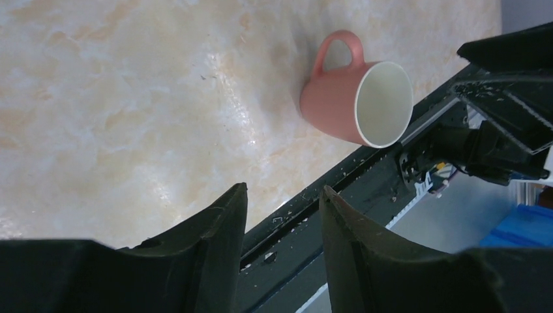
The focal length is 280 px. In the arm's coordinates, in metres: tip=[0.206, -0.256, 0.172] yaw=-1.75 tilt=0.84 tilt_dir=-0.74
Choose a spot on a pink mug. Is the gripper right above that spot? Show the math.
Pink mug: pixel (340, 112)
Going straight down, the gripper lands at: (199, 150)
Error right in the image ≈ 0.112 m
Error up in the image ≈ 0.039 m
Image right, in the arm's axes = (cos(yaw), sin(yaw)) = (cos(-1.75), sin(-1.75)) = (-0.178, -0.984)
Image up, in the arm's axes = (-sin(yaw), cos(yaw)) = (0.984, -0.178)
Move = error right · image right + error up · image up = 0.112 · (-0.178, -0.984) + 0.039 · (0.984, -0.178) = (0.018, -0.117) m
Goal = tip + move = (0.206, -0.256) + (0.018, -0.117) = (0.224, -0.373) m
Length of the move = √(0.018² + (-0.117)²) = 0.118 m
Lined up (within 0.02 m)? 0.118 ≥ 0.02, so no
